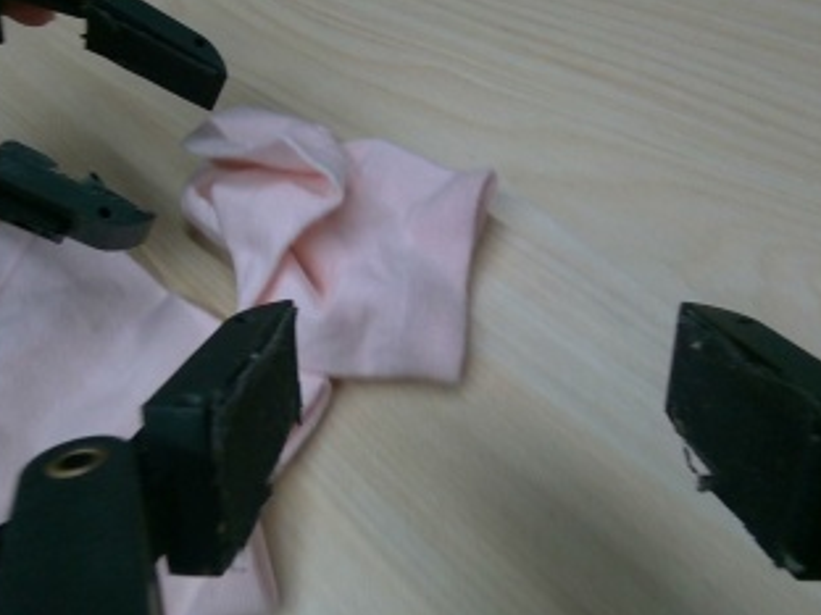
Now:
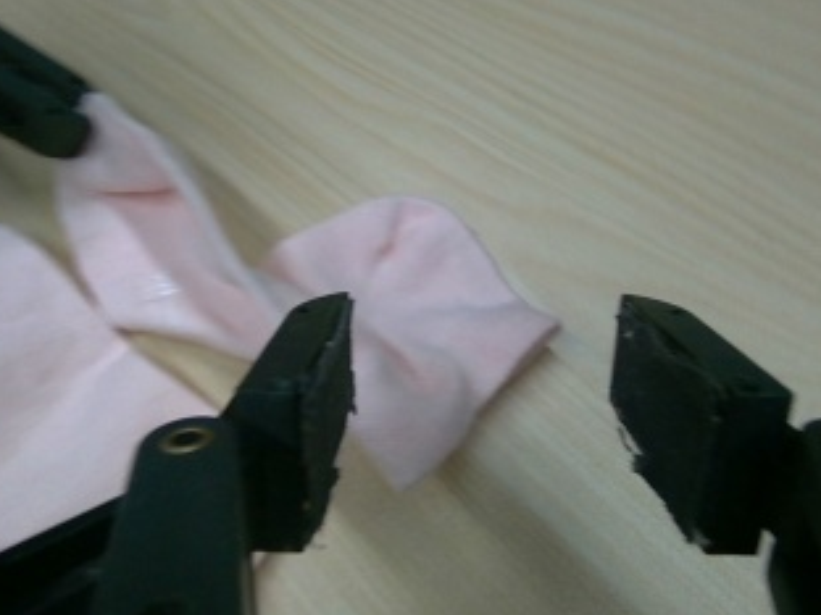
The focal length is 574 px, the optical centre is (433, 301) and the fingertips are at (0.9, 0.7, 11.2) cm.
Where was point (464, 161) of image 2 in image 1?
[458, 96]
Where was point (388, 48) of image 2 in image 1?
[380, 8]
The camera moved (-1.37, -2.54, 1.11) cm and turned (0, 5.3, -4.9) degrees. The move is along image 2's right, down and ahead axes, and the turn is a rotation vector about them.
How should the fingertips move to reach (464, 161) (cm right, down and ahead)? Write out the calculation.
Match in image 1: (458, 96)
Lens distortion: small
Without the rotation = (458, 96) rotated by (0, -5.3, 4.9) degrees = (422, 97)
Disparity in y = 97 - 161 = -64 px
Pixels from centre = 97 - 301 = -204 px
Depth = (focal length * move down - pixels from centre * move ahead) / disparity = (574 * (-2.54) - (-204) * 1.11) / (-64) = (-1457.96 - (-226.44)) / (-64) = -1231.52 / (-64) = 19.2 cm
Right of the camera = (x - centre x) * depth / focal length = (464 - 433) * 19.2 / 574 = 1.0 cm
Down from the camera = (y - centre y) * depth / focal length = (161 - 301) * 19.2 / 574 = -4.7 cm
Offset = (right, down, depth) - fingertips = (1.0, -4.7, 19.2) - (0.9, 0.7, 11.2) = (0.1, -5.4, 8.0) cm
Between the fingers? no
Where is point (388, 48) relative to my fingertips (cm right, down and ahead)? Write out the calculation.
Match in image 1: (380, 8)
Lens distortion: small
Without the rotation = (380, 8) rotated by (0, -5.3, 4.9) degrees = (352, -1)
Disparity in y = -1 - 48 = -49 px
Pixels from centre = -1 - 301 = -302 px
Depth = (focal length * move down - pixels from centre * move ahead) / disparity = (574 * (-2.54) - (-302) * 1.11) / (-49) = (-1457.96 - (-335.22)) / (-49) = -1122.74 / (-49) = 22.9 cm
Right of the camera = (x - centre x) * depth / focal length = (388 - 433) * 22.9 / 574 = -1.8 cm
Down from the camera = (y - centre y) * depth / focal length = (48 - 301) * 22.9 / 574 = -10.1 cm
Offset = (right, down, depth) - fingertips = (-1.8, -10.1, 22.9) - (0.9, 0.7, 11.2) = (-2.7, -10.8, 11.7) cm
Between the fingers? no
